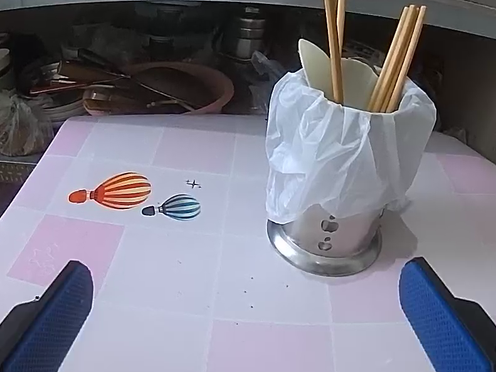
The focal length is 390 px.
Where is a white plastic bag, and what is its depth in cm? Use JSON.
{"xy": [343, 159], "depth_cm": 26.8}
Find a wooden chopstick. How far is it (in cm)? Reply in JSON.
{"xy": [420, 12], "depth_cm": 30.5}
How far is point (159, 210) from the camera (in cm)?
40.5
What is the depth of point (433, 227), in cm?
40.4
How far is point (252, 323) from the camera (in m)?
0.297
